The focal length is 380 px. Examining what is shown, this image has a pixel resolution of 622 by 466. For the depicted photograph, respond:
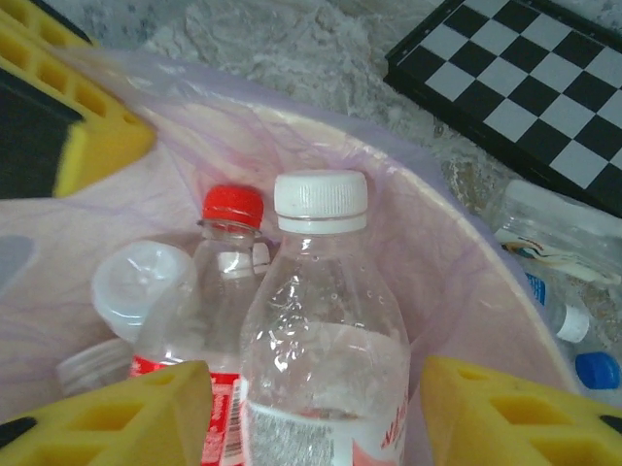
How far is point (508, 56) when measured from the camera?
0.42m

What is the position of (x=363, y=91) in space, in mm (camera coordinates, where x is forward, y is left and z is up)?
(483, -66, 181)

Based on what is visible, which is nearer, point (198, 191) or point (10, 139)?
point (10, 139)

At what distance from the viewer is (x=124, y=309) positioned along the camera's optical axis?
194 millimetres

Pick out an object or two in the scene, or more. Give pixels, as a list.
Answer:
- clear white-capped bottle (321, 320)

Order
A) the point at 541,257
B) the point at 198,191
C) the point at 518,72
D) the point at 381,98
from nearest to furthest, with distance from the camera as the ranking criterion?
1. the point at 198,191
2. the point at 541,257
3. the point at 518,72
4. the point at 381,98

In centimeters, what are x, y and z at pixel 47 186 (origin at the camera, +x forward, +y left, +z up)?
(12.9, 9.1, 1.6)

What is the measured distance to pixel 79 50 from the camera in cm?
12.4

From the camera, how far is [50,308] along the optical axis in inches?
8.33

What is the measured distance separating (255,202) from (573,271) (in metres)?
0.34

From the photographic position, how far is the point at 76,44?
0.13 meters

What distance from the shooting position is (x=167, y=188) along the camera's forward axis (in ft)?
0.60

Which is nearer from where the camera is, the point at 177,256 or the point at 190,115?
the point at 190,115

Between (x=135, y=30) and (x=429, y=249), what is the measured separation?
2.132 ft

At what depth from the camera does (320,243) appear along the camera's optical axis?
0.12 meters

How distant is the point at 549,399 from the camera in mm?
66

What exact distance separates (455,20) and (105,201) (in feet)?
1.48

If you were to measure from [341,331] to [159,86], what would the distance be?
99mm
